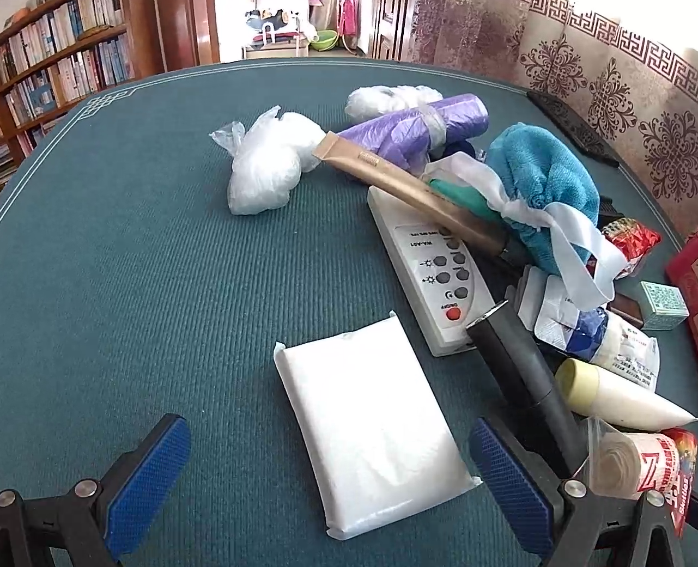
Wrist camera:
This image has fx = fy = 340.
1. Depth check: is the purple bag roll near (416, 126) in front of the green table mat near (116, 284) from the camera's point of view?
nope
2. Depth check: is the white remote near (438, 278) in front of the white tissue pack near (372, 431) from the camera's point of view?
nope
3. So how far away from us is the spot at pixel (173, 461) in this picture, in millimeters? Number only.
86
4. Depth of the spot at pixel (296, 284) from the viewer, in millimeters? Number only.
159
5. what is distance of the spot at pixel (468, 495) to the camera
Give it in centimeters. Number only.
10.6
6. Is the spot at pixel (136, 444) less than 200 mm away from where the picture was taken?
yep
